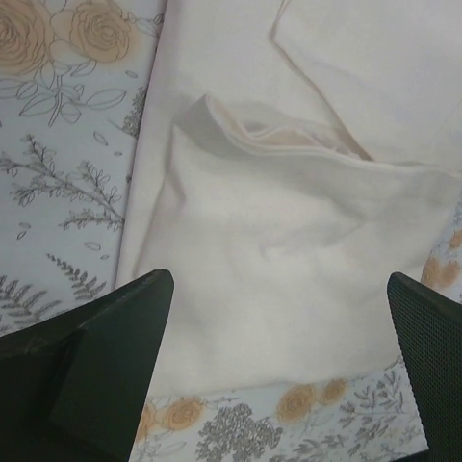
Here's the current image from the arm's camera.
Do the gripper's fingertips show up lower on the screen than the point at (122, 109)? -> Yes.
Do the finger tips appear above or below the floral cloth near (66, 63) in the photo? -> Below.
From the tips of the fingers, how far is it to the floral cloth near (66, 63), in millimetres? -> 146 mm.
